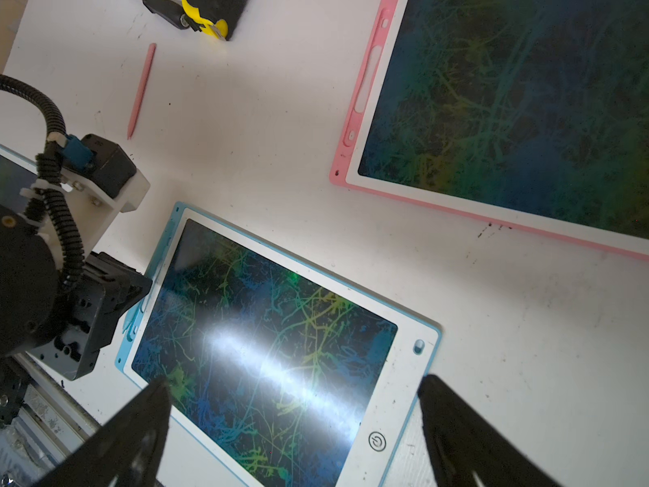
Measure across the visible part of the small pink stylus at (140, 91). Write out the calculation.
True size ~ 11.9 cm
Opposite edges: (128, 139), (153, 43)
Apparent size = sqrt((153 - 128)**2 + (139 - 43)**2) = 99 px
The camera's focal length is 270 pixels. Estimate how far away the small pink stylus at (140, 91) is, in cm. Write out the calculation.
Distance from the camera = focal length * true size / apparent size = 270 * 11.9 / 99 = 32.5 cm
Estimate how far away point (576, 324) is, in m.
0.18
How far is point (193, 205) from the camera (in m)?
0.30
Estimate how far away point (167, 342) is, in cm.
28.5
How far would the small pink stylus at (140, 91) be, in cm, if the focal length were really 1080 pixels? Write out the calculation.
Distance from the camera = focal length * true size / apparent size = 1080 * 11.9 / 99 = 129.8 cm
